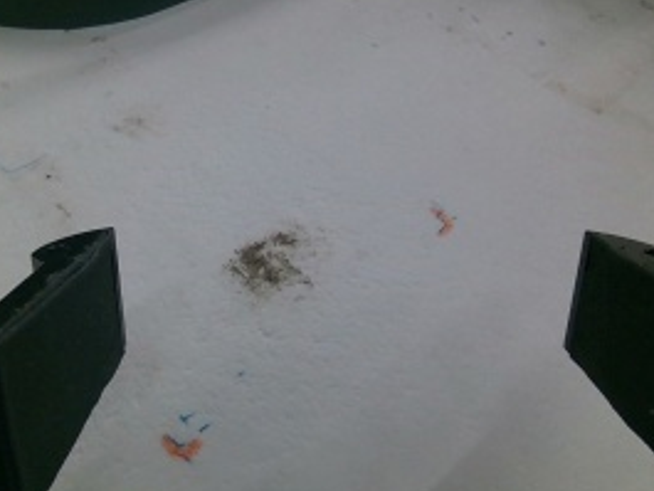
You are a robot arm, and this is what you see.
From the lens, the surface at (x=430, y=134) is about 19.3 cm away.
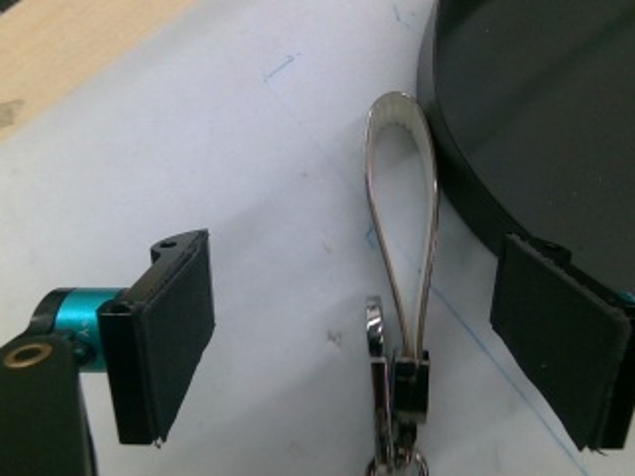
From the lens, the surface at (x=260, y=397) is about 13.1 cm away.
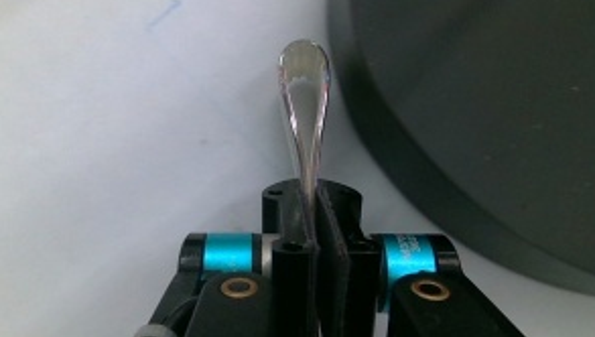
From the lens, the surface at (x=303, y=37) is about 13.0 cm away.
